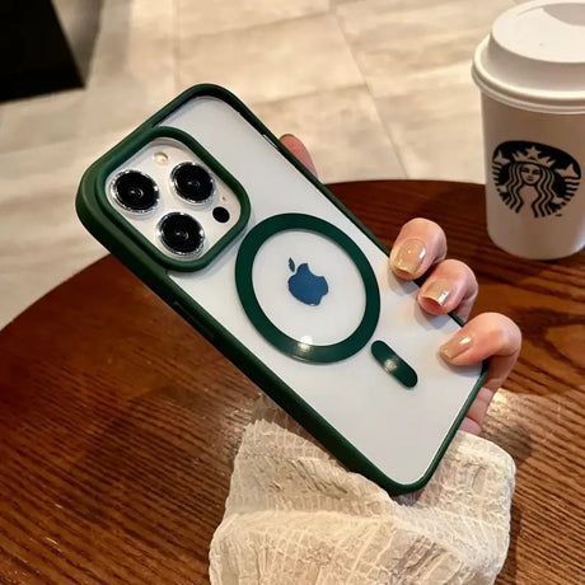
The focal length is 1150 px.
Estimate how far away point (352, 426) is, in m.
0.384
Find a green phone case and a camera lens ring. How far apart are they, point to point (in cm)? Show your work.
Green phone case: pixel (191, 309), depth ≈ 36.8 cm
Camera lens ring: pixel (122, 197), depth ≈ 36.7 cm
Gap across the image ≈ 4.2 cm
Depth gap = 36.8 - 36.7 = 0.1 cm
Total distance = sqrt(gap across the image^2 + depth gap^2) = sqrt(4.2^2 + 0.1^2) = 4.2 cm
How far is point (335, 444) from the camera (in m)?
0.378
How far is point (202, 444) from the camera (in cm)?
45.5
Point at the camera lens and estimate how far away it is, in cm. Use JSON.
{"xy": [181, 233], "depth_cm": 37.3}
